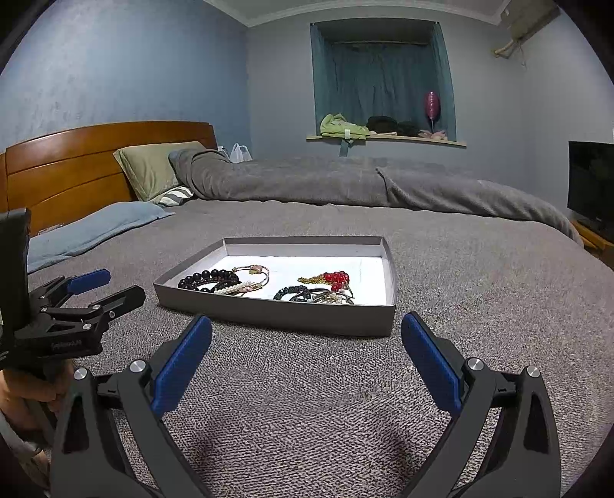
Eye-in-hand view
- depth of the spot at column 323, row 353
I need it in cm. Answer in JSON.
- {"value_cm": 19.1}
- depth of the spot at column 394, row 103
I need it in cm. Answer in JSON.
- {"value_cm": 228.5}
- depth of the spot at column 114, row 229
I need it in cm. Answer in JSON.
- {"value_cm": 63.8}
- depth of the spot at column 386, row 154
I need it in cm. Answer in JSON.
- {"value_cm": 208.5}
